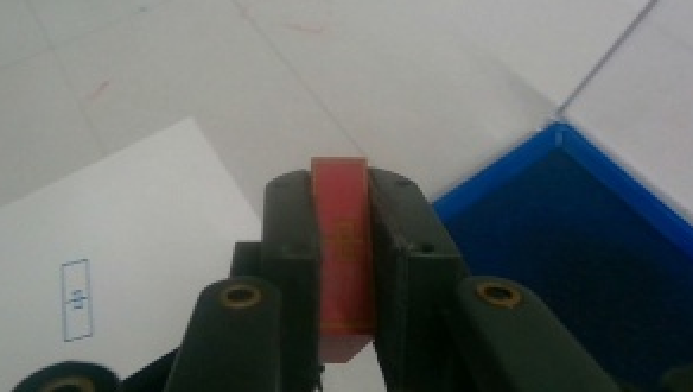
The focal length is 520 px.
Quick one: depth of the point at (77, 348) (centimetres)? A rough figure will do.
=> 17 centimetres
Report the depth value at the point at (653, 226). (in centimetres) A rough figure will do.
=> 19 centimetres
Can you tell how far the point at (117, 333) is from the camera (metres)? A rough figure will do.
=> 0.17 metres
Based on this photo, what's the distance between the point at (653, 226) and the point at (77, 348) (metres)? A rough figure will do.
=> 0.20 metres
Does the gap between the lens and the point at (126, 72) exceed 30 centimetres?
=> no
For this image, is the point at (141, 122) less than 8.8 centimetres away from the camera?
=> no
